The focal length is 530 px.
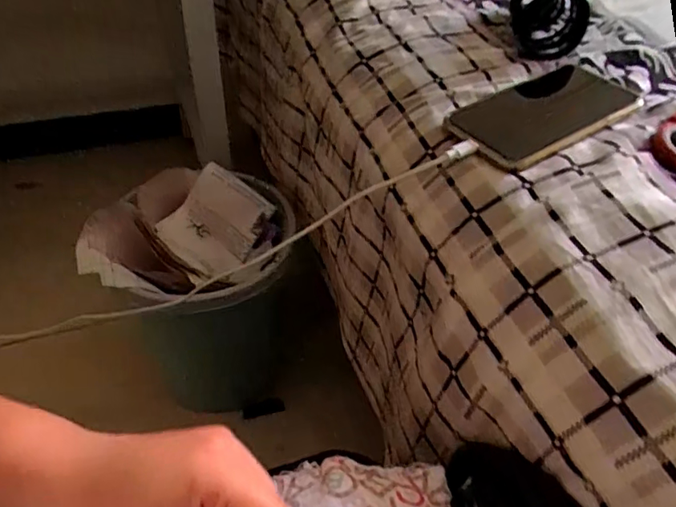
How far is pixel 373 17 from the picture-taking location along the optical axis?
494 millimetres

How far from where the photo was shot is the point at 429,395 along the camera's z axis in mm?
368

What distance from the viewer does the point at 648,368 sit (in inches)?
9.89

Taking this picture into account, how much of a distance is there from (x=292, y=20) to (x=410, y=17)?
5.47 inches

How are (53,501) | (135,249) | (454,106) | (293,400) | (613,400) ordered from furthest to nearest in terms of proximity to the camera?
(293,400)
(135,249)
(454,106)
(613,400)
(53,501)

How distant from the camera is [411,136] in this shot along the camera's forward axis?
15.78 inches

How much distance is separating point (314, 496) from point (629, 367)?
175mm

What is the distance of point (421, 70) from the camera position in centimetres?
43.7

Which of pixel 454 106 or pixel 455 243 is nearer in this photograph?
pixel 455 243

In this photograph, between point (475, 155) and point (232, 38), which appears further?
point (232, 38)

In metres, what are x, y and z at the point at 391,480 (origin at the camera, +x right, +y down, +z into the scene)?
(0.031, 0.132, 0.306)

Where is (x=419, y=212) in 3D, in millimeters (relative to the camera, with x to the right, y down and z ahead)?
(58, -29, 371)

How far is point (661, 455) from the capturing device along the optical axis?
0.235 meters

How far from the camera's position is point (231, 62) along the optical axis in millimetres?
952

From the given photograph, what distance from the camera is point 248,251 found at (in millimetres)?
683

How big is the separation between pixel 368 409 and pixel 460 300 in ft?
1.500

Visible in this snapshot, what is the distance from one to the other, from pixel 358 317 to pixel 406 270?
5.36 inches

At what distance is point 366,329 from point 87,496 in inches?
13.21

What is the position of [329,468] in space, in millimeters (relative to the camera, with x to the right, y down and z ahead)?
(-5, 124, 304)

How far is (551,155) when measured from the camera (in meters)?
0.358

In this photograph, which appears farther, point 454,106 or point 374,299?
point 374,299

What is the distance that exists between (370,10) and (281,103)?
0.161m

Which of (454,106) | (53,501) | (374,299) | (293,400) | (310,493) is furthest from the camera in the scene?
(293,400)
